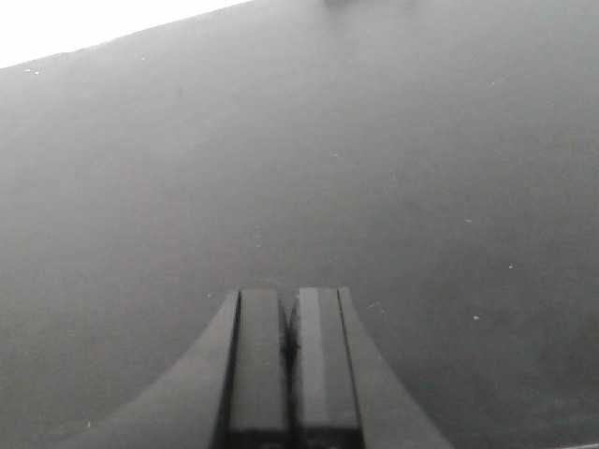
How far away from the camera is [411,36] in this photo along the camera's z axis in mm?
515

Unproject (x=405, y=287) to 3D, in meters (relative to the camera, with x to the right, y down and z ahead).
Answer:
(0.064, 0.046, 0.250)

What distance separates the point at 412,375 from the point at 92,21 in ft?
2.642

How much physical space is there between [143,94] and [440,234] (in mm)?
424

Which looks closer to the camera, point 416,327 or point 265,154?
point 416,327

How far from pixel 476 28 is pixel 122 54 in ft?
1.651

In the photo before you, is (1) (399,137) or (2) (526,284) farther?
(1) (399,137)

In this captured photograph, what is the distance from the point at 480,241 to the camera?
26.3 cm

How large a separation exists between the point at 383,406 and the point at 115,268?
0.281 m

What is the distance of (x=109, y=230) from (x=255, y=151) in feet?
0.445

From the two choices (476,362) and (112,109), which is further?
(112,109)

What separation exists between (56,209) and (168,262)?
0.157 m

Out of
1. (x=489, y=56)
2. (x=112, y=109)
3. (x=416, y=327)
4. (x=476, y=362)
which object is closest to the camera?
(x=476, y=362)

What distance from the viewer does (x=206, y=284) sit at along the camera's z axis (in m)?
0.288

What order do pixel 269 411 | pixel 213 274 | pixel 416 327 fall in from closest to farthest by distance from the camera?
pixel 269 411
pixel 416 327
pixel 213 274

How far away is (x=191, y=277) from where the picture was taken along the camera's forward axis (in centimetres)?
29.6

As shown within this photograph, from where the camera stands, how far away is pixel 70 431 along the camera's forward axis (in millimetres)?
231

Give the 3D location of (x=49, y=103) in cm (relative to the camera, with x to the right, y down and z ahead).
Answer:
(-32.0, -13.4, 62.0)

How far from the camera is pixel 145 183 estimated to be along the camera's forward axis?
402 millimetres

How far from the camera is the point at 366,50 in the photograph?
0.515 metres

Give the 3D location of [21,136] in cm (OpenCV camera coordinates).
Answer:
(-32.0, -8.1, 55.5)

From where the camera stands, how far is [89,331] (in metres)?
0.279

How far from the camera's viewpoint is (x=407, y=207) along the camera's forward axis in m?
0.300
